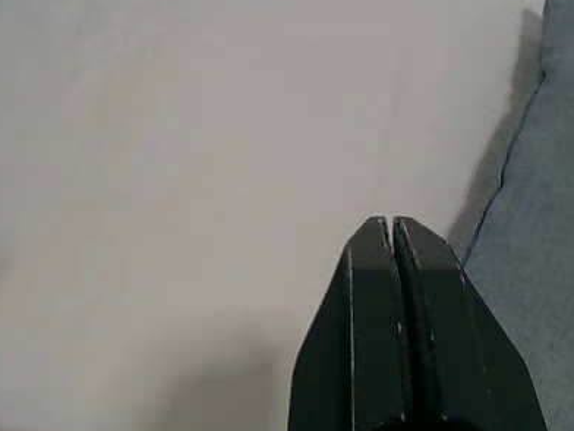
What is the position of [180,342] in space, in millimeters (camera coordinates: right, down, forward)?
(-59, 71, 352)

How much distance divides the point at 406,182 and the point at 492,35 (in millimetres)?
182

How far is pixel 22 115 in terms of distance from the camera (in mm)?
450

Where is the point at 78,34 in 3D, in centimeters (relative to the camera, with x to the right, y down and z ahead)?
(-17.2, -14.9, 49.6)

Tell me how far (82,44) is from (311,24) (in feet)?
0.61

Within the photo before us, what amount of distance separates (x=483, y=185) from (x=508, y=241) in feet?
0.39

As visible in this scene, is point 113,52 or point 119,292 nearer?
point 119,292

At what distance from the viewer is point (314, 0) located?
1.685ft

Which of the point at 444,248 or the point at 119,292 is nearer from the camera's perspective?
the point at 444,248

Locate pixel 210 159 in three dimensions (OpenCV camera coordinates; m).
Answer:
(-0.053, -0.040, 0.419)

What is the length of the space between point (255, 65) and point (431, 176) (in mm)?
167

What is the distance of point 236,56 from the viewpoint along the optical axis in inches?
18.69

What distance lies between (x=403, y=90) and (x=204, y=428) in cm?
27.6

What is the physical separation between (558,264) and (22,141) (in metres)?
0.36

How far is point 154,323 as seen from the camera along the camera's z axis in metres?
0.36

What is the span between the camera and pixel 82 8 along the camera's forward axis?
0.52 m

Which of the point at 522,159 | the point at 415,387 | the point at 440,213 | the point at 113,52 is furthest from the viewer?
the point at 113,52

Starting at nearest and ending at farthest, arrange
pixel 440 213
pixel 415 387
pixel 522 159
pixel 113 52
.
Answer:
1. pixel 415 387
2. pixel 522 159
3. pixel 440 213
4. pixel 113 52

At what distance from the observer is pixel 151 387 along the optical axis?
34.2 cm

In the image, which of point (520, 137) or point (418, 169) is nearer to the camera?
point (520, 137)

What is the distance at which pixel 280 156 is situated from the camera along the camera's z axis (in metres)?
0.42

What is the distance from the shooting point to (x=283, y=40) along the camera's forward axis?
485 millimetres

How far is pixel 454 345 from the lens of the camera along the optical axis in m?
0.07
